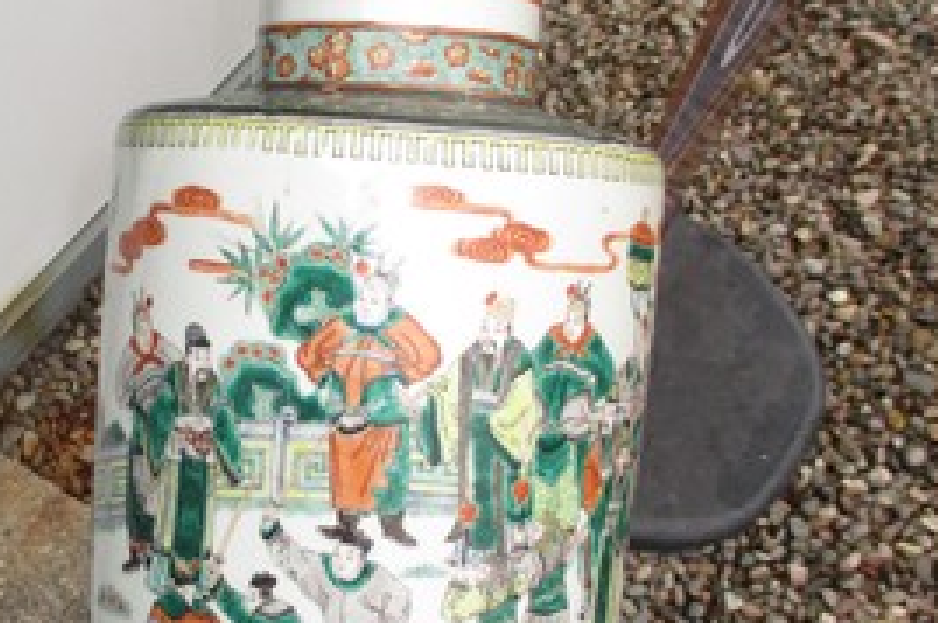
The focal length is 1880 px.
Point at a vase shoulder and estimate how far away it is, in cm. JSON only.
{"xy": [386, 113], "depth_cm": 55.9}
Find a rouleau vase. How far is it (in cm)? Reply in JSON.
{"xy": [372, 432], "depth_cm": 54.9}
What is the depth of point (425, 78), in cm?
60.3
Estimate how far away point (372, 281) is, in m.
0.55
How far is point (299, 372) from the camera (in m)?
0.55
